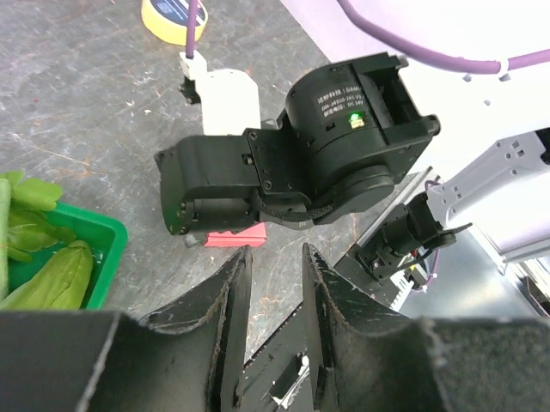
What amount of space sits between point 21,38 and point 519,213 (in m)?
0.951

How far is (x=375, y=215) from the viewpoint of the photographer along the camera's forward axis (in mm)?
642

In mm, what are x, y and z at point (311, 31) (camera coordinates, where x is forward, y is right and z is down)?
(830, 77, -436)

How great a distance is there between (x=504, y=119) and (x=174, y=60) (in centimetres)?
50.3

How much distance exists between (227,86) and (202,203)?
0.465 feet

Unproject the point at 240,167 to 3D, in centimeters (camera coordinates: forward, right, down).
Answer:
(20.6, -2.4, -2.4)

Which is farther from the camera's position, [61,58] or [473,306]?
[473,306]

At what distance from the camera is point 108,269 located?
12.31 inches

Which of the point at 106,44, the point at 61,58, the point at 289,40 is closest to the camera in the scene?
the point at 61,58

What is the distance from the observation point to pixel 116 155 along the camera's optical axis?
1.408 feet

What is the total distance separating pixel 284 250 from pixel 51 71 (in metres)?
0.394

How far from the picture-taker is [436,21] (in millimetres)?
671

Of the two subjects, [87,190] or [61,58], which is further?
[61,58]

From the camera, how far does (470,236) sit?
77.7 centimetres

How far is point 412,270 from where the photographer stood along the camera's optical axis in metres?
0.616

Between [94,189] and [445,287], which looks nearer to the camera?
[94,189]

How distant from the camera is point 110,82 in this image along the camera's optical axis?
1.547 ft

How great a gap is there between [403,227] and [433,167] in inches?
13.26

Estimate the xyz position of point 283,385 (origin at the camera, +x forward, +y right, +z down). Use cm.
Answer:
(40.5, 0.3, 21.7)

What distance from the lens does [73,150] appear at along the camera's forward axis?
40.5 cm

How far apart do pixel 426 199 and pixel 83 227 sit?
17.83 inches

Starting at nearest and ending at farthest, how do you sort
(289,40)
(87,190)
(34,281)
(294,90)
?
1. (294,90)
2. (34,281)
3. (87,190)
4. (289,40)

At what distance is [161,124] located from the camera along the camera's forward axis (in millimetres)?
485
